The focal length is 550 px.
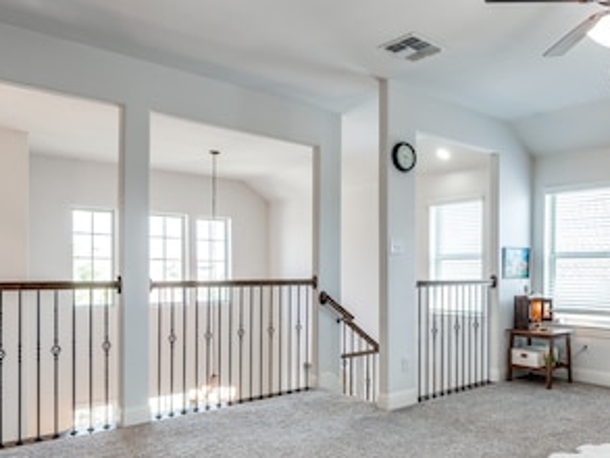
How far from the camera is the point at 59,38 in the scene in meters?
4.24

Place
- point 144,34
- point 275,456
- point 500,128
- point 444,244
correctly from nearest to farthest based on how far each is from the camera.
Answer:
point 275,456 → point 144,34 → point 500,128 → point 444,244

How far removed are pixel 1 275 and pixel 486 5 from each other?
5.55 meters

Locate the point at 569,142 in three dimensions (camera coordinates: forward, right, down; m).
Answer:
(5.12, 2.65, -0.88)

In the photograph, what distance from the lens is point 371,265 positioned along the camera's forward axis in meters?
7.42

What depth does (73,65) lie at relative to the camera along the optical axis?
4275 millimetres

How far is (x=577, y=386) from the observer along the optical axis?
4772mm

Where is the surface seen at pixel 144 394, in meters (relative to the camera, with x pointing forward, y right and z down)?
(4.34, -1.10, 1.23)

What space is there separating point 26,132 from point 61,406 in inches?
129

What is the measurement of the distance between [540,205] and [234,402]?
11.7 ft

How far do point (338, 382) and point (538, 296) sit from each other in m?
2.22

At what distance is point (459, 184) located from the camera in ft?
21.7

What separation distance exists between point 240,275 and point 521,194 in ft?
16.6

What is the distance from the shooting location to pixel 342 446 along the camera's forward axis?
3451 millimetres

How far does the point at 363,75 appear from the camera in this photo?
4.43m

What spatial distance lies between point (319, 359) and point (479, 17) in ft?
10.7

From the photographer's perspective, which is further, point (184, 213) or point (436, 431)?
point (184, 213)

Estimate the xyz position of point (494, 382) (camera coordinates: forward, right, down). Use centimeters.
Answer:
(513, 189, 154)

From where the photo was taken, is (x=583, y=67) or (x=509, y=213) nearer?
(x=583, y=67)

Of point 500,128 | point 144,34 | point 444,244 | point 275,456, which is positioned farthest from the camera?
point 444,244

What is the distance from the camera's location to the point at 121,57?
4.43 m

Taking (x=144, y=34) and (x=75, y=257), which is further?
(x=75, y=257)

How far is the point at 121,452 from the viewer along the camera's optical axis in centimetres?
363
